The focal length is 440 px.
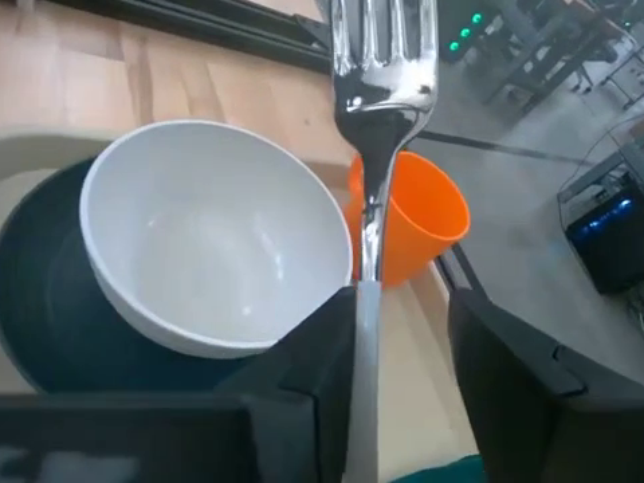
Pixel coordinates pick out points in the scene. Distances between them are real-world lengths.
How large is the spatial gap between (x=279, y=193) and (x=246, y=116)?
160 mm

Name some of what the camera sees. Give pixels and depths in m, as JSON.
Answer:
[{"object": "fork", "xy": [384, 81], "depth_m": 0.107}, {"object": "tines", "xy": [399, 48], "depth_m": 0.106}]

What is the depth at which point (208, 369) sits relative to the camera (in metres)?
0.265

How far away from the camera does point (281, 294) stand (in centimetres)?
29.0

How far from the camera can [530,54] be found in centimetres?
278.1

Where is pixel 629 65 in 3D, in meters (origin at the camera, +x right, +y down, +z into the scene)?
(2.285, -1.312, 2.979)

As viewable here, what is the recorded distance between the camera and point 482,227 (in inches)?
85.23

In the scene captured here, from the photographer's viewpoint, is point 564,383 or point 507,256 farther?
point 507,256

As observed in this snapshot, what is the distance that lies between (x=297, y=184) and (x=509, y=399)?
9.53 inches

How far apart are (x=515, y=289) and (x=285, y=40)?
187.3cm

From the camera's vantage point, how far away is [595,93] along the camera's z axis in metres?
3.238

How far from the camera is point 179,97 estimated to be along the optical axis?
397 mm

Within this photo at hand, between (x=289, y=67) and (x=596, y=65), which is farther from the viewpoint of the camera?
(x=596, y=65)

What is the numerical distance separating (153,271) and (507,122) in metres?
3.278

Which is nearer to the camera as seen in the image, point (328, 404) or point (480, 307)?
point (328, 404)

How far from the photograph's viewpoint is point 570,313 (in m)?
2.144

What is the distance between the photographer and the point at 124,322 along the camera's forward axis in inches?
10.18

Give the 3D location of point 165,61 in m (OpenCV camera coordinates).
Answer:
(-0.144, -0.168, 0.414)
